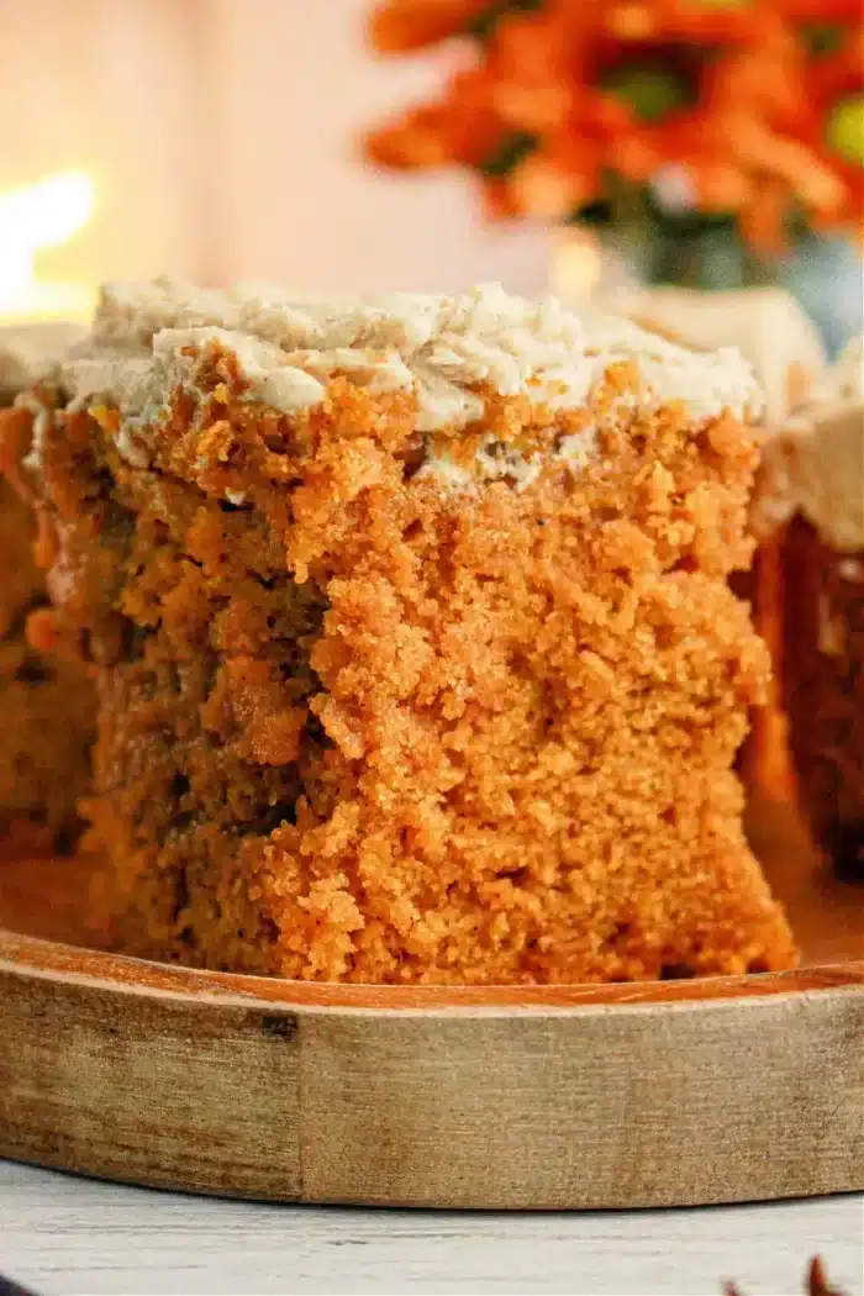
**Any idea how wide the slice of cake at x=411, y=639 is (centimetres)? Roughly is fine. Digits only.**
8

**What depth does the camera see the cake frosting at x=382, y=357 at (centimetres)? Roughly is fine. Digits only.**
21

